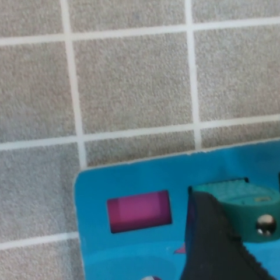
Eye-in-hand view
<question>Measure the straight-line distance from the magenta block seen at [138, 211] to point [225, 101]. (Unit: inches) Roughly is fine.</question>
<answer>2</answer>
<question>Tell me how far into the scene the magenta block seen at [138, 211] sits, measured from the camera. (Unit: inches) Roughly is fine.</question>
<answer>6</answer>
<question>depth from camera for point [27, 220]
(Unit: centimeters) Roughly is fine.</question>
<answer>14</answer>
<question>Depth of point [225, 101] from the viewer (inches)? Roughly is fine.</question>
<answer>6</answer>
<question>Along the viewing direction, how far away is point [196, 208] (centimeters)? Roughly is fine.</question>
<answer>10</answer>
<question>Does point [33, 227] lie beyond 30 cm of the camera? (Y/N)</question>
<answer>N</answer>
